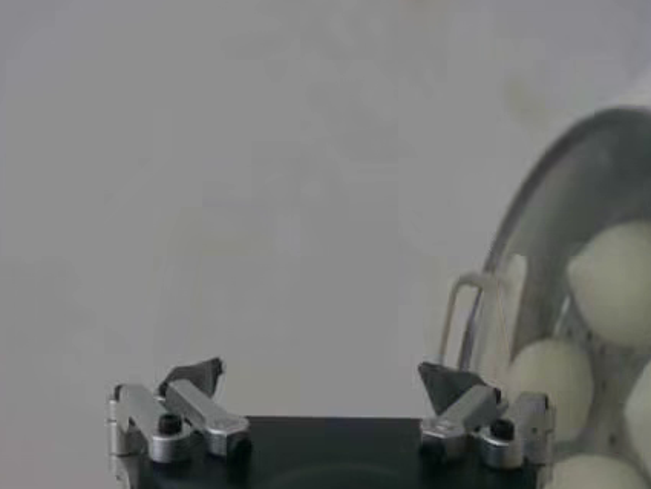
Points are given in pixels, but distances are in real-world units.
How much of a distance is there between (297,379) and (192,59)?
1.421 ft

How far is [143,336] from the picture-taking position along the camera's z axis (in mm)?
623

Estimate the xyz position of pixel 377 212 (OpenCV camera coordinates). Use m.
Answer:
(0.067, -0.042, 0.670)

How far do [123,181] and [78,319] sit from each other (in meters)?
0.181

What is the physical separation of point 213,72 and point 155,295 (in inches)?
11.56

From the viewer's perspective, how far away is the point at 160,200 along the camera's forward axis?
2.075 ft

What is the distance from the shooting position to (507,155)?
2.189ft

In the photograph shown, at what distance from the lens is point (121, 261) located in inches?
24.53

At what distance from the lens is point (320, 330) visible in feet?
2.154

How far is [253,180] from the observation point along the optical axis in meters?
0.651

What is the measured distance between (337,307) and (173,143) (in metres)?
0.297

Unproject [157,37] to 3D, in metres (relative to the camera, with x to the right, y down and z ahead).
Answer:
(-0.216, -0.264, 0.638)

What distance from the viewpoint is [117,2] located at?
631mm

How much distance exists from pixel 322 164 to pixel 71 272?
1.138 feet

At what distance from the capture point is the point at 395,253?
0.667 m

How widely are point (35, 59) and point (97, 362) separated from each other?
387 millimetres

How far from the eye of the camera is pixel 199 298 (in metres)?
0.638

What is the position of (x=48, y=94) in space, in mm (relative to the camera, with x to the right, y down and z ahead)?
(-348, -188, 615)
